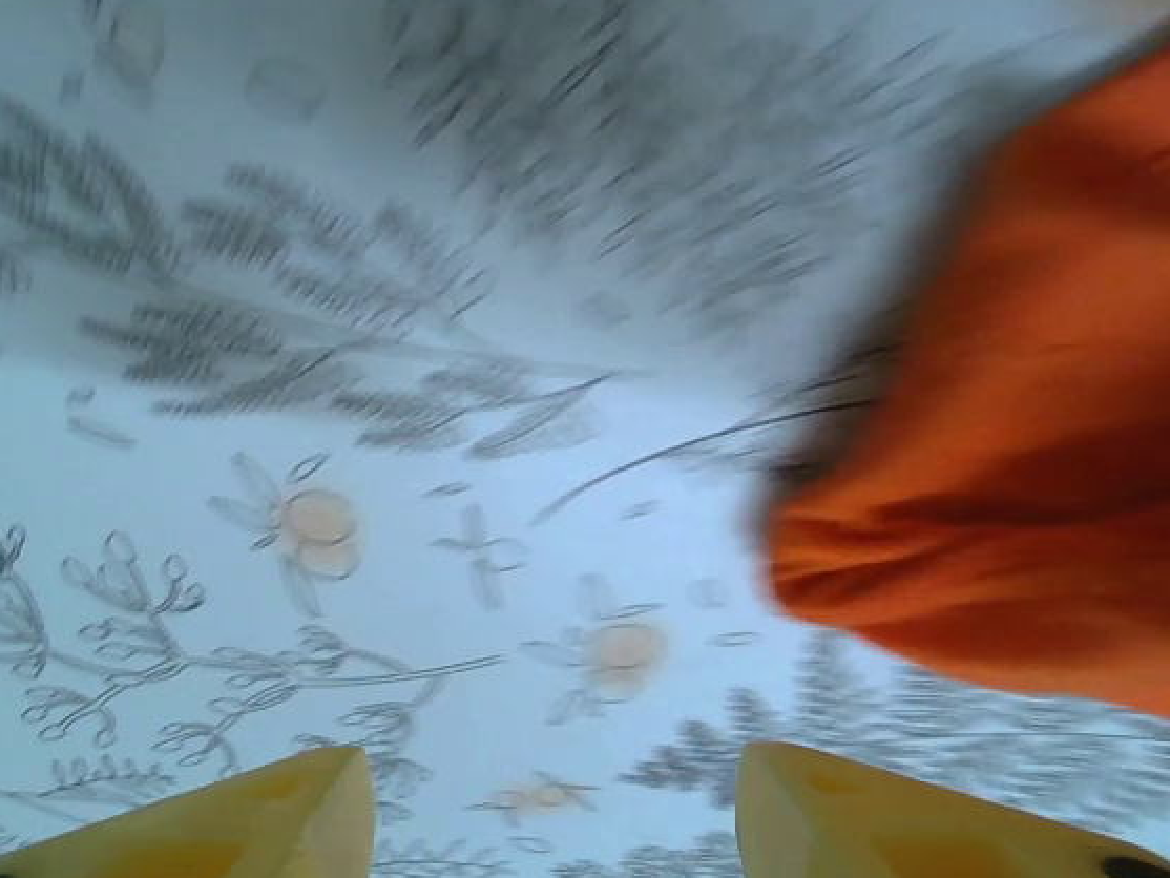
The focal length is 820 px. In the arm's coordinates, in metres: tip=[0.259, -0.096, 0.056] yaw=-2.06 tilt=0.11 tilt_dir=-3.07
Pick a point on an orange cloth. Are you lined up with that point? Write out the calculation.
Orange cloth: pixel (1007, 530)
Where the gripper would land: (535, 547)
Error right in the image ≈ 0.072 m
Error up in the image ≈ 0.005 m
Image right, in the arm's axes = (cos(yaw), sin(yaw)) = (cos(-2.06), sin(-2.06)) = (-0.470, -0.883)
Image up, in the arm's axes = (-sin(yaw), cos(yaw)) = (0.883, -0.470)
Move = error right × image right + error up × image up = 0.072 × (-0.470, -0.883) + 0.005 × (0.883, -0.470) = (-0.029, -0.066) m
Target = tip + move = (0.259, -0.096) + (-0.029, -0.066) = (0.230, -0.162) m
Length of the move = √((-0.029)² + (-0.066)²) = 0.072 m
Lined up (within 0.02 m)? 0.072 ≥ 0.02, so no
